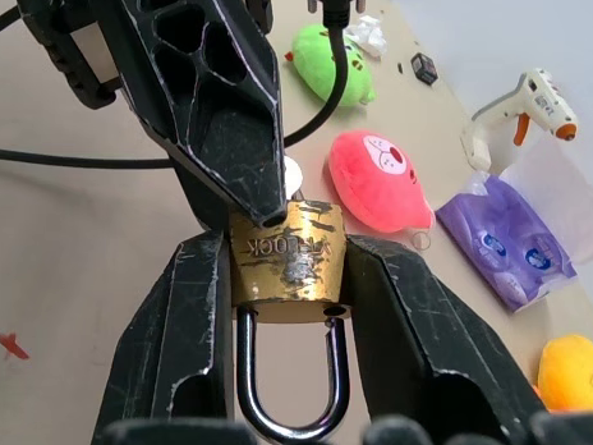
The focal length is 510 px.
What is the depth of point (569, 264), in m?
0.466
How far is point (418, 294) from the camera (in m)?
0.076
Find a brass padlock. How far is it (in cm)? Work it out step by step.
Pixel: (289, 264)
Opposite edges: (233, 264), (343, 260)
Apparent size = sqrt((343 - 233)^2 + (264 - 260)^2) = 110 px
Actual size ≈ 2.1 cm
Depth = focal length * actual size / apparent size = 510 * 2.1 / 110 = 9.7 cm
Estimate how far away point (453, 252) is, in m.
0.478
